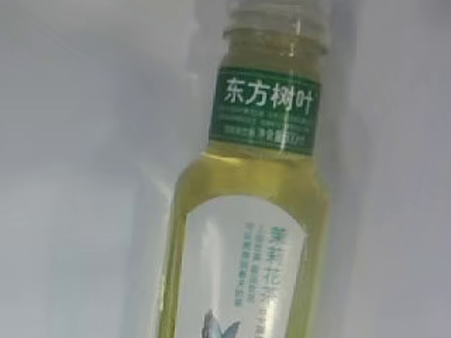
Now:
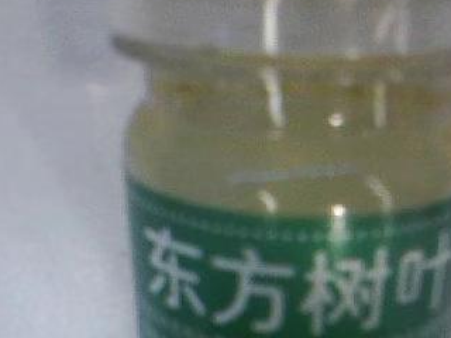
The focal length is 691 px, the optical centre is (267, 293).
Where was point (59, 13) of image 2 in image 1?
[192, 51]
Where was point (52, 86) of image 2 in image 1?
[183, 76]
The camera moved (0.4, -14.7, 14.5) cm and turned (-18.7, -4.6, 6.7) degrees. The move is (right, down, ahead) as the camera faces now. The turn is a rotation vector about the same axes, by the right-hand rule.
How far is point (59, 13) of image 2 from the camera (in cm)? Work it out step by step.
In image 1: (192, 51)
Lens distortion: small
With the camera's turn undone = (192, 51) rotated by (18.7, 4.6, -6.7) degrees = (191, -233)
Disparity in y = -233 - 13 = -246 px
Pixels from centre = -233 - 293 = -526 px
Depth = (focal length · move down - pixels from centre · move ahead) / disparity = (691 · (-14.7) - (-526) · 14.5) / (-246) = (-10157.7 - (-7627)) / (-246) = -2530.7 / (-246) = 10.3 cm
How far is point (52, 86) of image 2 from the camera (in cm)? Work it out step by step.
In image 1: (183, 76)
Lens distortion: small
With the camera's turn undone = (183, 76) rotated by (18.7, 4.6, -6.7) degrees = (186, -197)
Disparity in y = -197 - 86 = -283 px
Pixels from centre = -197 - 293 = -490 px
Depth = (focal length · move down - pixels from centre · move ahead) / disparity = (691 · (-14.7) - (-490) · 14.5) / (-283) = (-10157.7 - (-7105)) / (-283) = -3052.7 / (-283) = 10.8 cm
